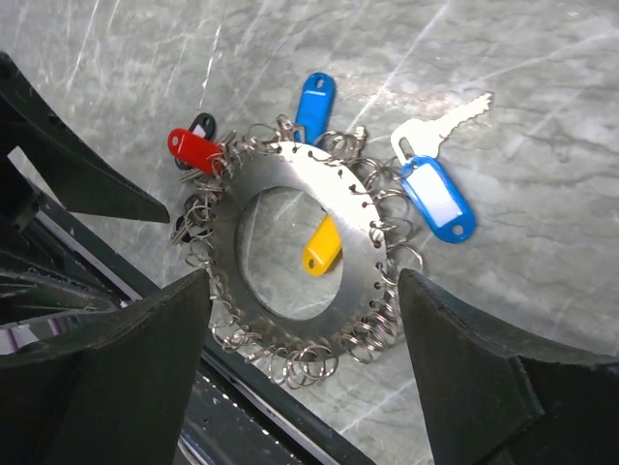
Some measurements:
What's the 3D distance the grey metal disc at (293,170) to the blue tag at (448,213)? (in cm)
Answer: 9.4 cm.
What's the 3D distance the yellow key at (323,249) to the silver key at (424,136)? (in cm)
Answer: 8.5 cm.
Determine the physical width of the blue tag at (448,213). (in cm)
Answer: 2.1 cm.
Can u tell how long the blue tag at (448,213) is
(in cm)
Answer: 4.8 cm.
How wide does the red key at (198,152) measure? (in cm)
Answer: 2.0 cm.
